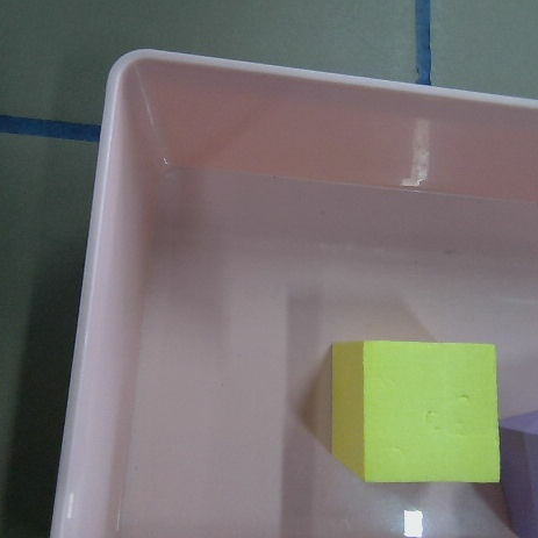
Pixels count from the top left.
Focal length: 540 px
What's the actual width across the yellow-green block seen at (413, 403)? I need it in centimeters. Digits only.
8.1
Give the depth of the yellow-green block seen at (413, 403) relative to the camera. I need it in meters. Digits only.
0.245
